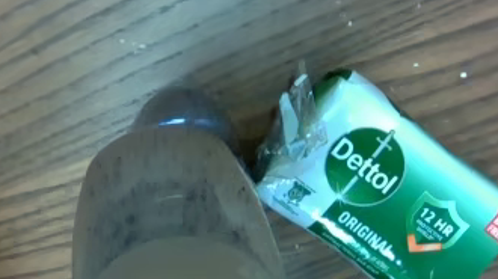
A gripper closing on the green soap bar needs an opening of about 0.052 meters.
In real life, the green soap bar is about 0.094 meters long.
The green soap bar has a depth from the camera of 0.172 meters.
